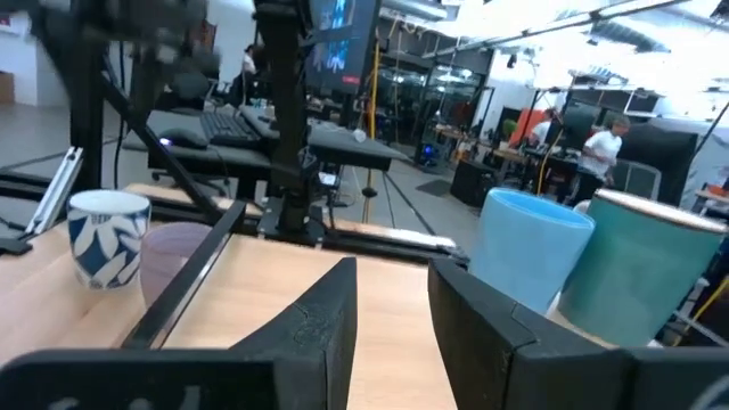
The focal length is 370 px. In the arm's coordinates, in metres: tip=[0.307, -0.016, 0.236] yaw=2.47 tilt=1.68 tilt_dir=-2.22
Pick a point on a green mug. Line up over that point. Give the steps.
Green mug: pixel (654, 243)
Going straight down, the gripper lands: below the picture
Error right in the picture ~ 0.227 m
Error up in the picture ~ 0.171 m
Picture right, in the arm's axes = (cos(yaw), sin(yaw)) = (cos(2.47), sin(2.47)) = (-0.783, 0.622)
Picture up, in the arm's axes = (-sin(yaw), cos(yaw)) = (-0.622, -0.783)
Move = error right * picture right + error up * picture up = 0.227 * (-0.783, 0.622) + 0.171 * (-0.622, -0.783) = (-0.284, 0.007) m
Target = tip + move = (0.307, -0.016) + (-0.284, 0.007) = (0.023, -0.009) m
Length of the move = sqrt((-0.284)**2 + 0.007**2) = 0.284 m
Lined up before moving (within 0.02 m)? 0.284 >= 0.02, so no
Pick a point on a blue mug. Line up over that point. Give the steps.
Blue mug: pixel (107, 216)
Going straight down, the gripper lands: below the picture
Error right in the picture ~ -0.277 m
Error up in the picture ~ 0.302 m
Picture right, in the arm's axes = (cos(yaw), sin(yaw)) = (cos(2.47), sin(2.47)) = (-0.783, 0.622)
Picture up, in the arm's axes = (-sin(yaw), cos(yaw)) = (-0.622, -0.783)
Move = error right * picture right + error up * picture up = -0.277 * (-0.783, 0.622) + 0.302 * (-0.622, -0.783) = (0.029, -0.409) m
Target = tip + move = (0.307, -0.016) + (0.029, -0.409) = (0.336, -0.425) m
Length of the move = sqrt(0.029**2 + (-0.409)**2) = 0.410 m
Lined up before moving (within 0.02 m)? 0.410 >= 0.02, so no
